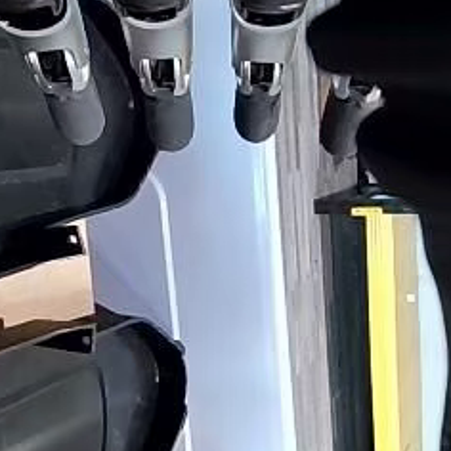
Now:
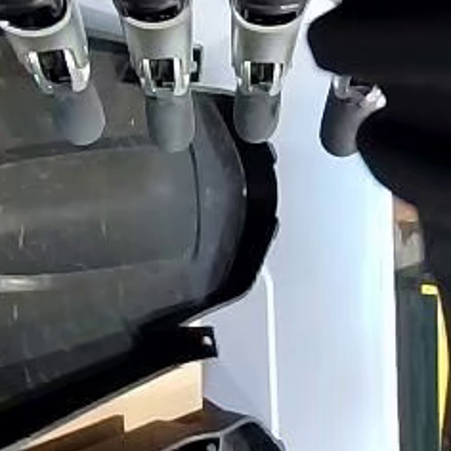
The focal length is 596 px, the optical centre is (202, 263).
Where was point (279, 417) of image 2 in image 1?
[180, 320]
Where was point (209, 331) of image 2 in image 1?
[74, 230]
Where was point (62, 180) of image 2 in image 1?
out of view
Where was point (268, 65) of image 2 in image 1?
on the gripper
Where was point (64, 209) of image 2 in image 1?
out of view
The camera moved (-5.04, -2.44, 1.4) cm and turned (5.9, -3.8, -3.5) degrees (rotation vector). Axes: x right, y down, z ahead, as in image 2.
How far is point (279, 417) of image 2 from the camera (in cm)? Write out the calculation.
Match in image 1: (180, 320)
Lens distortion: small
With the camera's turn undone = (180, 320) rotated by (-5.9, 3.8, 3.5) degrees = (214, 382)
Shift in x = 214 - 279 = -65 px
Pixels from centre = 214 - 202 = 12 px
Depth = (focal length * move right - pixels from centre * move ahead) / shift = (596 * (-5.04) - 12 * 1.4) / (-65) = (-3003.84 - 16.8) / (-65) = -3020.64 / (-65) = 46.5 cm
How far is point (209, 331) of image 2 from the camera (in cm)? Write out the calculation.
Match in image 1: (74, 230)
Lens distortion: small
With the camera's turn undone = (74, 230) rotated by (-5.9, 3.8, 3.5) degrees = (115, 285)
Shift in x = 115 - 209 = -94 px
Pixels from centre = 115 - 202 = -87 px
Depth = (focal length * move right - pixels from centre * move ahead) / shift = (596 * (-5.04) - (-87) * 1.4) / (-94) = (-3003.84 - (-121.8)) / (-94) = -2882.04 / (-94) = 30.7 cm
